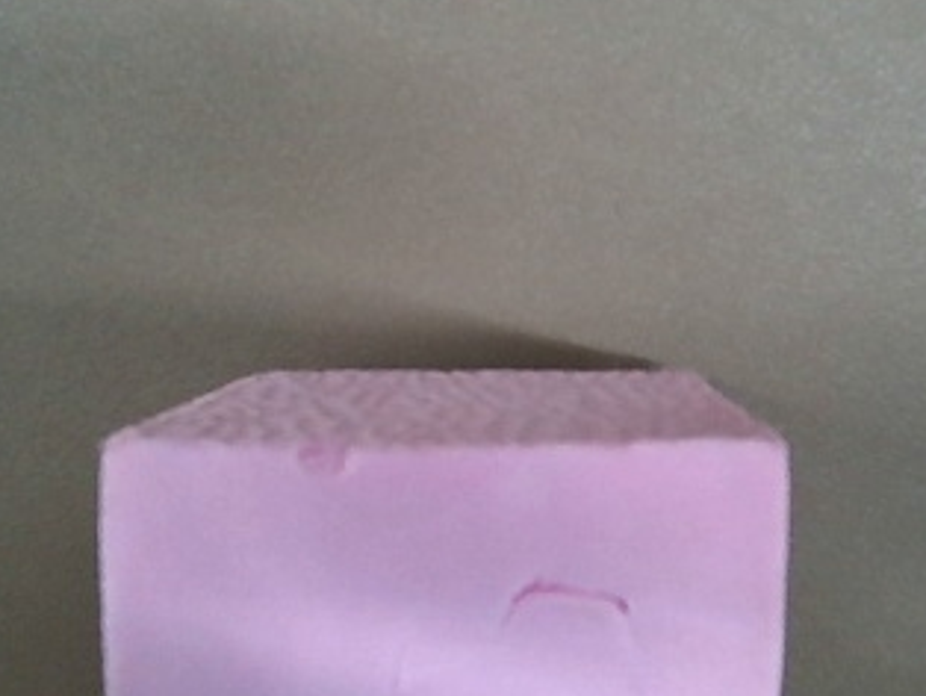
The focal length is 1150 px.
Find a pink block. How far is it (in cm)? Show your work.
Location: (446, 626)
Edge pixels: (107, 682), (777, 682)
Size in the image = 777 - 107 = 670 px
Physical size ~ 5.8 cm
Depth = focal length * physical size / size in the image = 1150 * 5.8 / 670 = 10.0 cm
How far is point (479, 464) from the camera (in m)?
0.097
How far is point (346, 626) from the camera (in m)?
0.097
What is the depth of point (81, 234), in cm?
15.4
